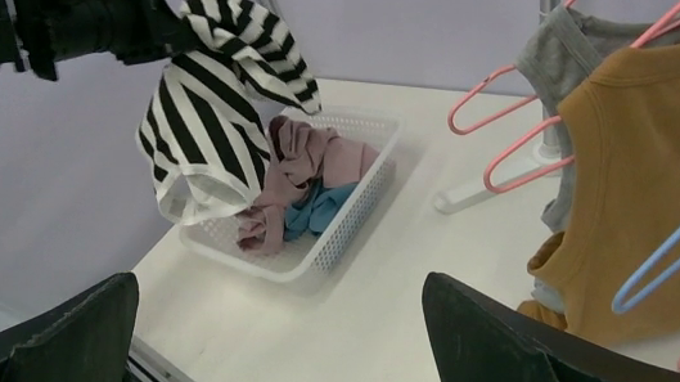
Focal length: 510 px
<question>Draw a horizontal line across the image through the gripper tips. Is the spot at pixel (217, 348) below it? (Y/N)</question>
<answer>Y.</answer>
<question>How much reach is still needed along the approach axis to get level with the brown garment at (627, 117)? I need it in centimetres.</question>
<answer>17.4 cm.</answer>
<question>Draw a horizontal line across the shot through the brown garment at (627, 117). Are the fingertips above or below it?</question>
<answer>Below.</answer>
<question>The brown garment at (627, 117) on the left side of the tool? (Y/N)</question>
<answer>N.</answer>
